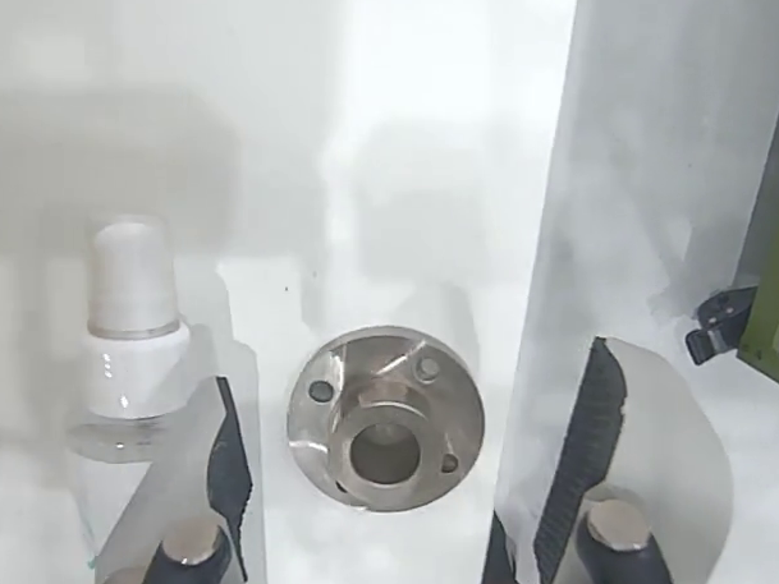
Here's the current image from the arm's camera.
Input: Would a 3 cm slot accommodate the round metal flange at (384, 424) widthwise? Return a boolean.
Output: False
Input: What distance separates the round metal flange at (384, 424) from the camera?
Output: It's about 15.8 cm away.
